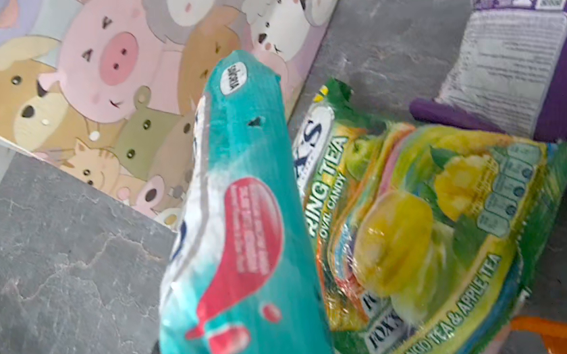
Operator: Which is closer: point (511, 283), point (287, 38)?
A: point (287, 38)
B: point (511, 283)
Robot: B
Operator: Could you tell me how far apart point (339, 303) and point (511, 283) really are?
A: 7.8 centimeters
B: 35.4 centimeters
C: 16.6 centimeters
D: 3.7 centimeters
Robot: A
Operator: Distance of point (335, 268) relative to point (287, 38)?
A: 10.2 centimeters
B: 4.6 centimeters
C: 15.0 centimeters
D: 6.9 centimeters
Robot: C
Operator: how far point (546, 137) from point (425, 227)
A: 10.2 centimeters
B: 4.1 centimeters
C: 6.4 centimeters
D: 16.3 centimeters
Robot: C
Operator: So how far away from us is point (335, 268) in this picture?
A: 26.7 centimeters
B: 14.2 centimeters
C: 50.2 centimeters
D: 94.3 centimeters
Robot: A
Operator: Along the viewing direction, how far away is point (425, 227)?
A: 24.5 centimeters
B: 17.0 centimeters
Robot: A
